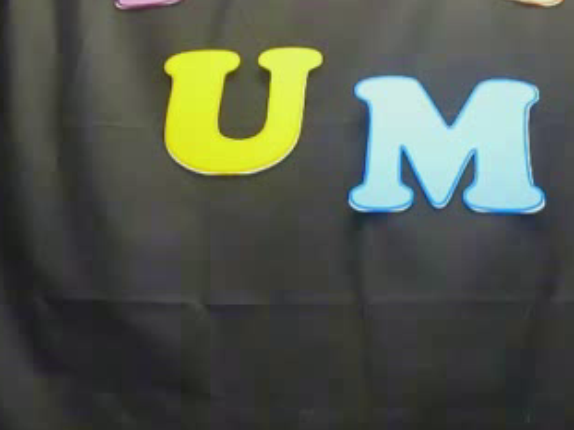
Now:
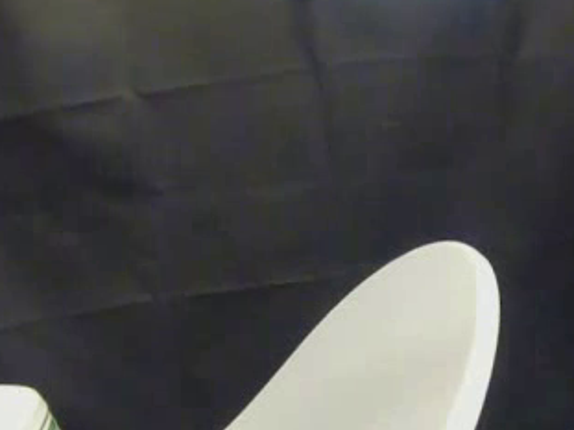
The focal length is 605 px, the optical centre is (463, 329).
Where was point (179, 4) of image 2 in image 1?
[247, 221]
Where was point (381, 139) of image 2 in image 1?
[416, 372]
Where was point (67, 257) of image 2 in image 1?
out of view
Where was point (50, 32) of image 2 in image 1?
[132, 227]
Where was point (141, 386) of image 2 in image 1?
out of view
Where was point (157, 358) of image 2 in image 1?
out of view
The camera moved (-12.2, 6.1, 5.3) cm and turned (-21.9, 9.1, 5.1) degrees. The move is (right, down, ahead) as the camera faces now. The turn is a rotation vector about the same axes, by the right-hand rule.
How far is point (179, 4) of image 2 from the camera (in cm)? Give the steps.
In image 1: (247, 221)
Lens distortion: too large to triangulate
Depth ~ 75.2 cm
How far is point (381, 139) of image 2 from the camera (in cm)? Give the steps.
In image 1: (416, 372)
Lens distortion: too large to triangulate
Depth ~ 92.9 cm
